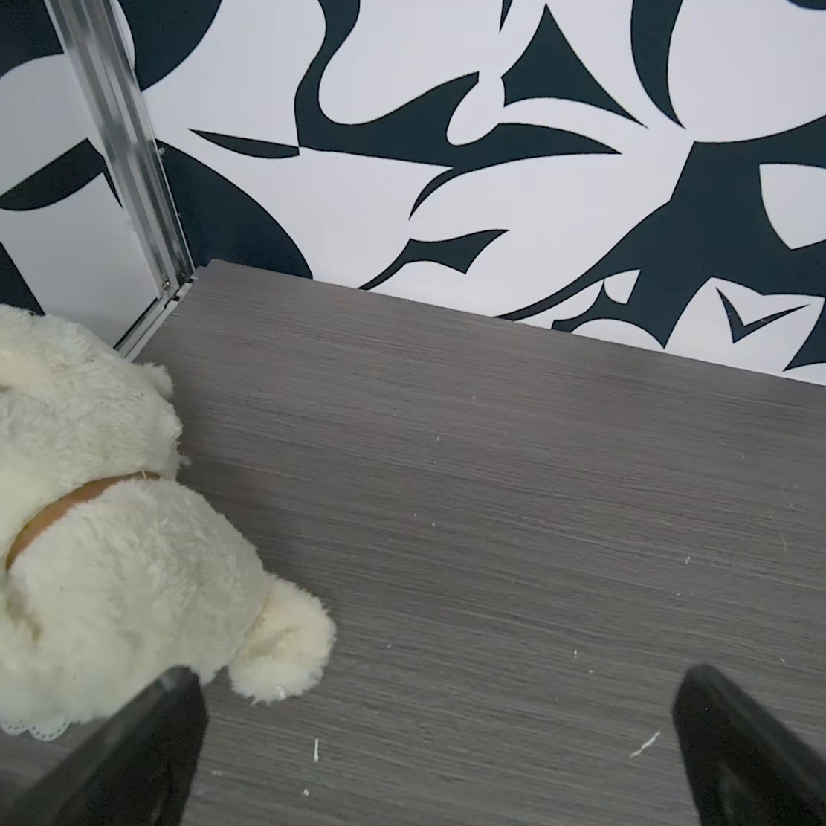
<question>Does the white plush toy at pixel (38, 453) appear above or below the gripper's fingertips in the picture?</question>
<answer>above</answer>
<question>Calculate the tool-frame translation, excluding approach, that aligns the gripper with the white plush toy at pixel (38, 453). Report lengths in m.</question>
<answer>0.200 m left / 0.043 m down</answer>
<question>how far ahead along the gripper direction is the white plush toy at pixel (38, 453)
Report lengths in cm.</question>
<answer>roughly 15.8 cm</answer>
